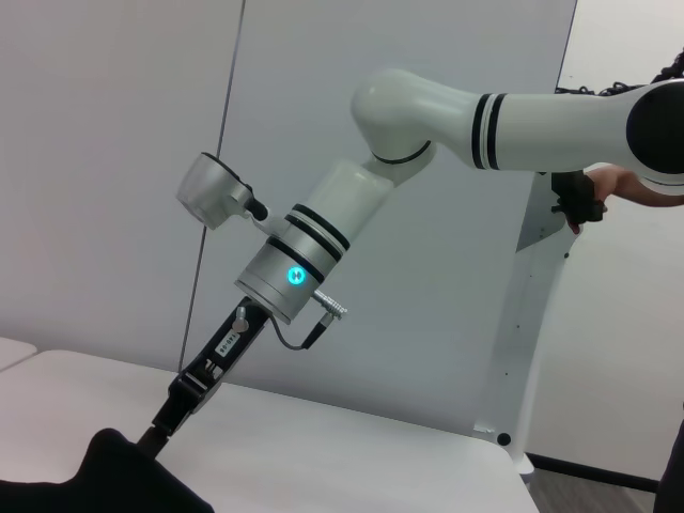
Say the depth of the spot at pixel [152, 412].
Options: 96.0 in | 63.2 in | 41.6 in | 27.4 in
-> 27.4 in
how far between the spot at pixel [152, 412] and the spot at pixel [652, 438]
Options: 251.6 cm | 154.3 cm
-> 251.6 cm
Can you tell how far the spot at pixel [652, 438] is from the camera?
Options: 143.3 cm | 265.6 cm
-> 265.6 cm
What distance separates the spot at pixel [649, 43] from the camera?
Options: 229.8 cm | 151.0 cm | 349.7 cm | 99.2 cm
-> 229.8 cm
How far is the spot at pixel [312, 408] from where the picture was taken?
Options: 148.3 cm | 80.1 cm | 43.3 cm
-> 80.1 cm
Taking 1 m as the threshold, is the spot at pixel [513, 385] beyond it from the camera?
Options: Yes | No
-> Yes
